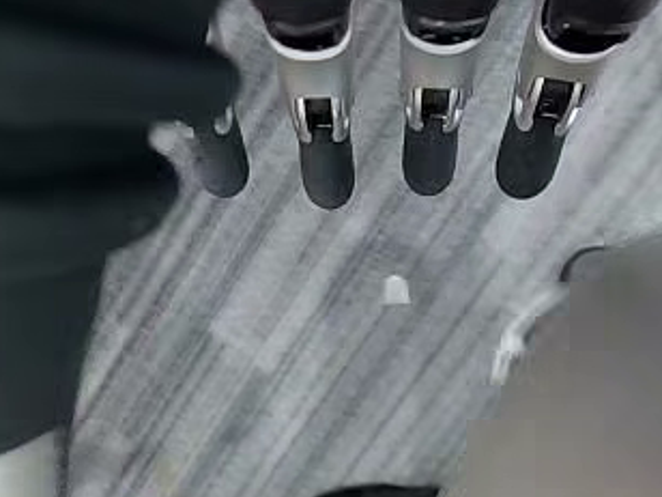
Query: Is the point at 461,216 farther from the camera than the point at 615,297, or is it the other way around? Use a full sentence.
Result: Of the two, the point at 461,216 and the point at 615,297, the farther is the point at 461,216.
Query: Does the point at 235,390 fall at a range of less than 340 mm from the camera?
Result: nope
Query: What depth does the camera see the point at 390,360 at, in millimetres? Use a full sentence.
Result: The z-distance from the camera to the point at 390,360 is 618 mm.
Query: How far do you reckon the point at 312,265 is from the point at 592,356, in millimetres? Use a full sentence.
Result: A straight line from the point at 312,265 to the point at 592,356 would be 491 mm long.
